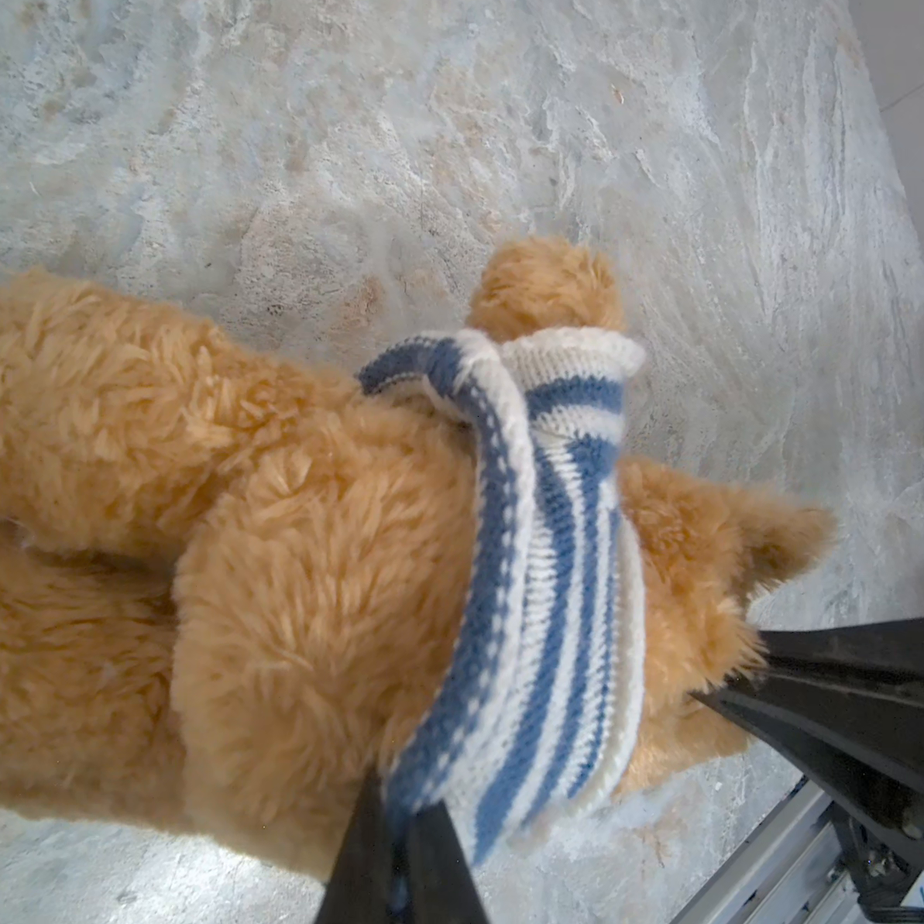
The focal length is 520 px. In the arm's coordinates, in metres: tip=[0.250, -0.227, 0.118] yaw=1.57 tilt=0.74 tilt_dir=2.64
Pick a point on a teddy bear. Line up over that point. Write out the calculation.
Teddy bear: pixel (82, 564)
Where the gripper would land: (271, 689)
Gap right in the picture ≈ -0.057 m
Gap up in the picture ≈ 0.041 m
Picture right, in the arm's axes = (cos(yaw), sin(yaw)) = (cos(1.57), sin(1.57)) = (0.001, 1.000)
Picture up, in the arm's axes = (-sin(yaw), cos(yaw)) = (-1.000, 0.001)
Move = gap right × picture right + gap up × picture up = -0.057 × (0.001, 1.000) + 0.041 × (-1.000, 0.001) = (-0.041, -0.057) m
Goal = tip + move = (0.250, -0.227) + (-0.041, -0.057) = (0.209, -0.284) m
Length of the move = √((-0.041)² + (-0.057)²) = 0.070 m
Lined up before the move (within 0.02 m)? 0.070 ≥ 0.02, so no
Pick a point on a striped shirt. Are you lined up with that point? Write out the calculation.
Striped shirt: pixel (550, 579)
Where the gripper would land: (271, 689)
Gap right in the picture ≈ 0.025 m
Gap up in the picture ≈ 0.036 m
Picture right, in the arm's axes = (cos(yaw), sin(yaw)) = (cos(1.57), sin(1.57)) = (0.001, 1.000)
Picture up, in the arm's axes = (-sin(yaw), cos(yaw)) = (-1.000, 0.001)
Move = gap right × picture right + gap up × picture up = 0.025 × (0.001, 1.000) + 0.036 × (-1.000, 0.001) = (-0.036, 0.025) m
Goal = tip + move = (0.250, -0.227) + (-0.036, 0.025) = (0.214, -0.202) m
Length of the move = √((-0.036)² + 0.025²) = 0.044 m
Lined up (within 0.02 m)? 0.044 ≥ 0.02, so no
